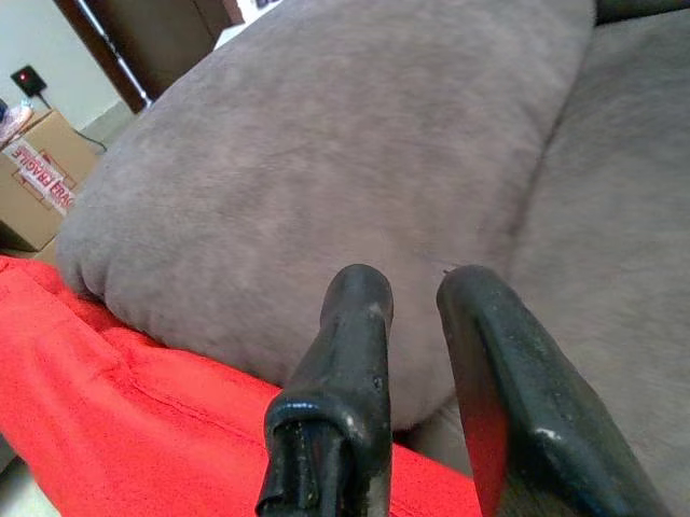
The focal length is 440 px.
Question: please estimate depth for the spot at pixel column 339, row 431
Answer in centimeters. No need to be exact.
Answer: The spot at pixel column 339, row 431 sits about 6 centimeters away.

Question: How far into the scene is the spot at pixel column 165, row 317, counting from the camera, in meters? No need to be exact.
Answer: It's roughly 0.22 meters from the lens.

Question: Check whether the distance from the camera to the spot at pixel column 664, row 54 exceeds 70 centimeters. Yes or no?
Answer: no

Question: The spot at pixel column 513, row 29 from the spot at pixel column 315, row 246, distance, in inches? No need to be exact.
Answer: Roughly 10 inches in a straight line.

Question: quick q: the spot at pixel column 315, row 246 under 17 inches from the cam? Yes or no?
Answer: yes

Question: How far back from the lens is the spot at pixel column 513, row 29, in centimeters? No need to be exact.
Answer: Maybe 33 centimeters.

